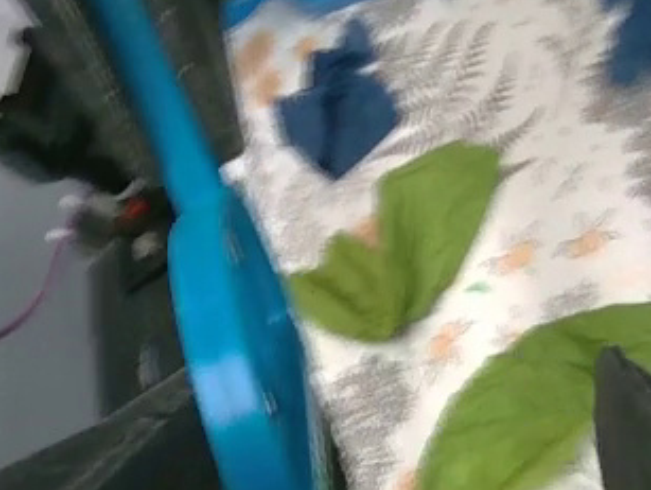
Q: How distant is the small blue hand brush at <227, 310> from pixel <465, 270>?
A: 308 millimeters
Q: Tell me the distance from the viewpoint to pixel <541, 272>.
A: 378 millimeters
Q: Say the depth of the small blue hand brush at <227, 310>.
A: 113 millimeters
